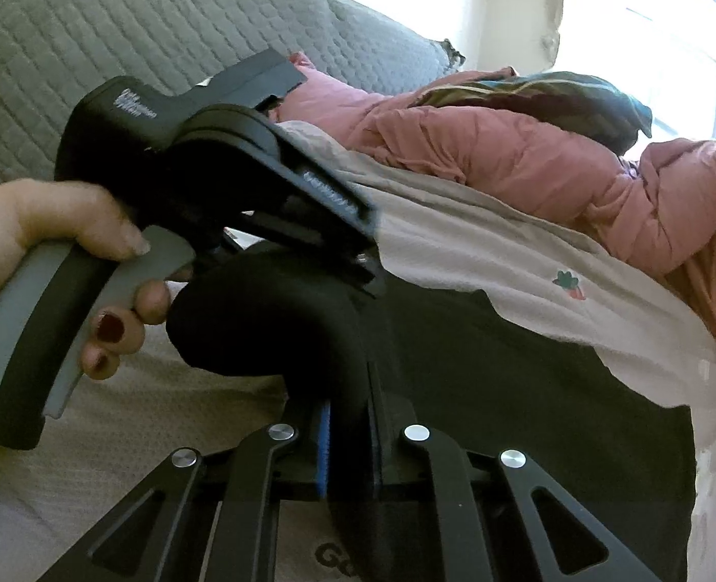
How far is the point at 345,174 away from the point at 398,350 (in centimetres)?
40.3

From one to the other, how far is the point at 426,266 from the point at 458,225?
0.128 metres

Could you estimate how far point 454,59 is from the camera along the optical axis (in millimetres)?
1380

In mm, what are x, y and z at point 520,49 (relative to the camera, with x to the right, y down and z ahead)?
(1365, -1994, 1765)

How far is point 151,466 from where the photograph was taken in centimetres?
11.6

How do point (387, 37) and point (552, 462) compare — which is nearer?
point (552, 462)

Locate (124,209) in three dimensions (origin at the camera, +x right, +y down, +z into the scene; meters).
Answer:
(-0.081, -0.029, 0.084)

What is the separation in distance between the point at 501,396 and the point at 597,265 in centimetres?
34.9

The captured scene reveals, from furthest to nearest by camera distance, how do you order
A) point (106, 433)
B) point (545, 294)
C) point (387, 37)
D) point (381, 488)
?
point (387, 37), point (545, 294), point (106, 433), point (381, 488)

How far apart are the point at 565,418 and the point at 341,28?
1138mm

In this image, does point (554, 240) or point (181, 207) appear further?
point (554, 240)

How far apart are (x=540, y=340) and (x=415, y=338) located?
0.119 m

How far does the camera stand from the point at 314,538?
0.108 m

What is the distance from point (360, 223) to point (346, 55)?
3.387 feet

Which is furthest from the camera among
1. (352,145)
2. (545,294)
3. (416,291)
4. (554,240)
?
(352,145)

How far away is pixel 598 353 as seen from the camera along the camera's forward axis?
0.795 ft

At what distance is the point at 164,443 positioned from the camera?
0.423 feet

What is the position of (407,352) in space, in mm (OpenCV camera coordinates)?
(35, 42, 213)

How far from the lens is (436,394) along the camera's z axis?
188mm

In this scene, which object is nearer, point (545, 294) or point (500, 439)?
point (500, 439)

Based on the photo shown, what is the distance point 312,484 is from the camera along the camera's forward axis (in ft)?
0.205

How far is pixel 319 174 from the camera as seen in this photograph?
106 millimetres

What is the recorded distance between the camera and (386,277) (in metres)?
0.288
